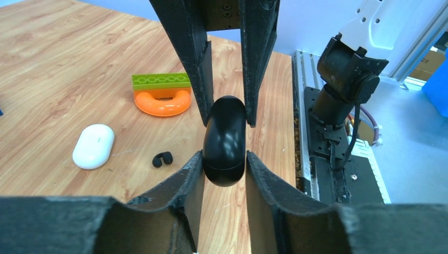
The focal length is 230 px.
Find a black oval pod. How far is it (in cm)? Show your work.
Location: (224, 140)
Endpoints: (204, 140), (245, 141)
Size in the image = sqrt((245 - 204)^2 + (141 - 140)^2) = 41 px
Real size: about 2.2 cm
Depth = focal length * real size / size in the image = 230 * 2.2 / 41 = 12.3 cm
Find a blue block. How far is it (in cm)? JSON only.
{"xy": [434, 88], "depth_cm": 57.7}
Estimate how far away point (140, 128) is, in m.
0.342
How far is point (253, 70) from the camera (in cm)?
13.5
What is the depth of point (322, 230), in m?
0.039
